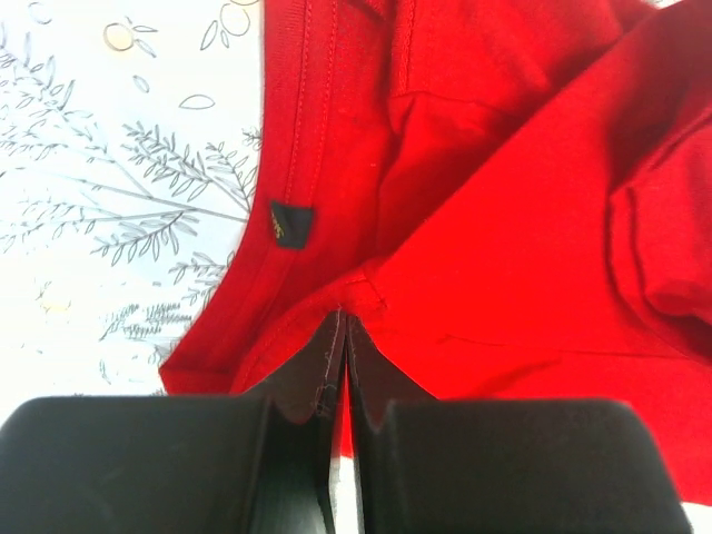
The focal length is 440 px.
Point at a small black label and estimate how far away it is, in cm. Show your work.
Position in the image: (290, 221)
Opposite edges: (285, 247), (293, 206)
Apparent size = sqrt((293 - 285)**2 + (247 - 206)**2) = 42 px
Actual size ~ 1.6 cm
Distance = focal length * actual size / apparent size = 440 * 1.6 / 42 = 16.8 cm
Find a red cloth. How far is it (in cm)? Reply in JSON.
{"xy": [497, 160], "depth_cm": 15.5}
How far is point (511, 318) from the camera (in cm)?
18.4
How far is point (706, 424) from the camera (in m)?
0.212
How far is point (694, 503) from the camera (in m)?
0.240
